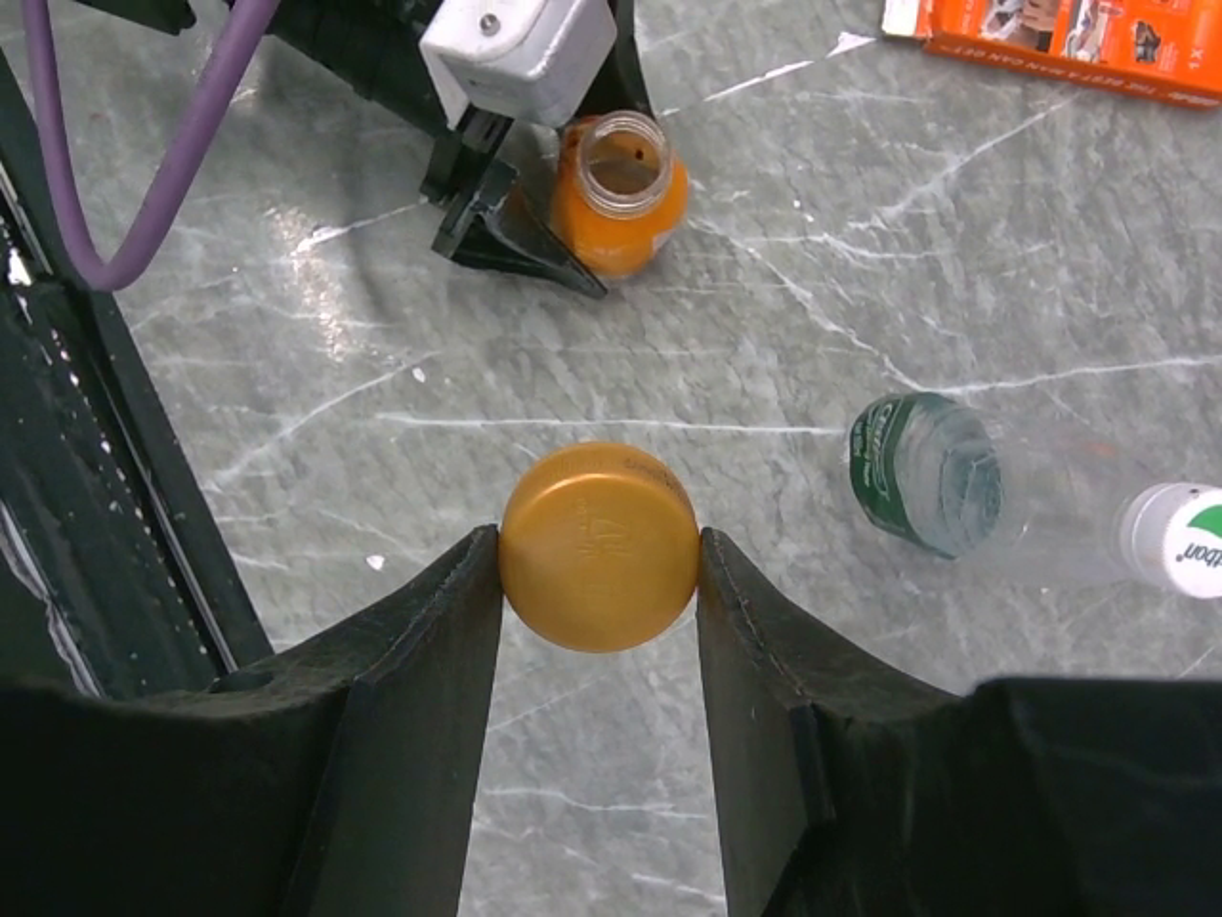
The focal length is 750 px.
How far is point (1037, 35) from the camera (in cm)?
38.9
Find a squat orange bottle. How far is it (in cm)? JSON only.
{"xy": [621, 180], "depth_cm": 34.3}
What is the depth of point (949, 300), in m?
0.426
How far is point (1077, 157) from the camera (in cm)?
42.2
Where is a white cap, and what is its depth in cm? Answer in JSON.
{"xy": [1173, 524], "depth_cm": 20.8}
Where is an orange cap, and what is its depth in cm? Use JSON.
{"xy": [600, 535], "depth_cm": 14.4}
